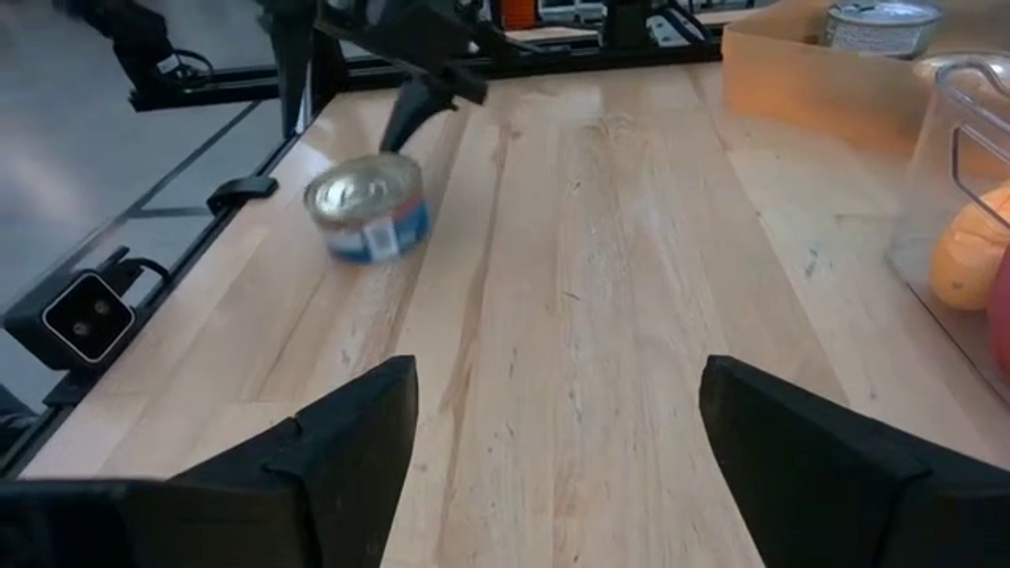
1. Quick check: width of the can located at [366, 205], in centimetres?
~7.5 centimetres
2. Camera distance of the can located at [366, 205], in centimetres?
~35.1 centimetres
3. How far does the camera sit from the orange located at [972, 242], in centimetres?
~24.8 centimetres
